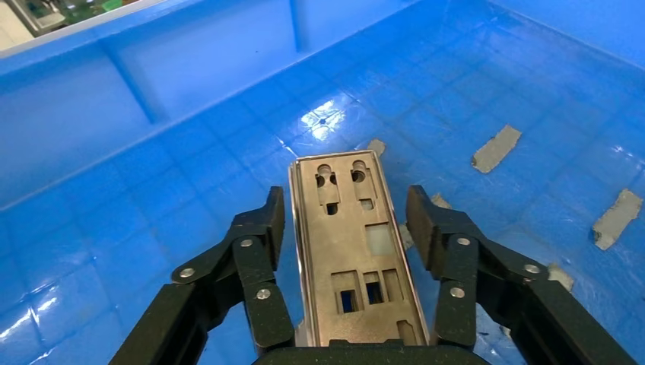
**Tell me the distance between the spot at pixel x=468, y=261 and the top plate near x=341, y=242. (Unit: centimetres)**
7 centimetres

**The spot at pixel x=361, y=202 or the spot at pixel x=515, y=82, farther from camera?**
The spot at pixel x=515, y=82

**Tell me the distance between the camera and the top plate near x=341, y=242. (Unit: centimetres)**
16 centimetres

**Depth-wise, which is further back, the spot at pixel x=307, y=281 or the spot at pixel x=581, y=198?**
The spot at pixel x=581, y=198

